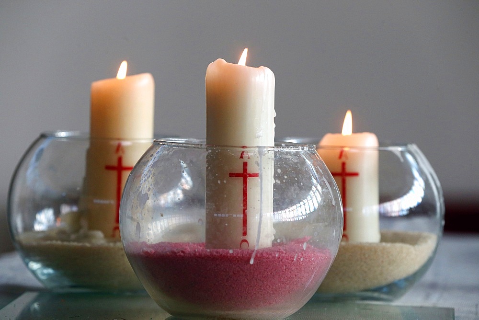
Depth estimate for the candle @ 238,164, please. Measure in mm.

833mm

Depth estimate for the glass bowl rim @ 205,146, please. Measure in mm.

833mm

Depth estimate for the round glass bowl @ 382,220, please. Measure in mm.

1055mm

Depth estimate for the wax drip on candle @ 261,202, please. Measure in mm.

837mm

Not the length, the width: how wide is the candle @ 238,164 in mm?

59mm

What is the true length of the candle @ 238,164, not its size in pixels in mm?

180mm

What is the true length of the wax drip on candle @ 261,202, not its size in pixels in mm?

107mm

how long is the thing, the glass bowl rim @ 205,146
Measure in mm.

153mm

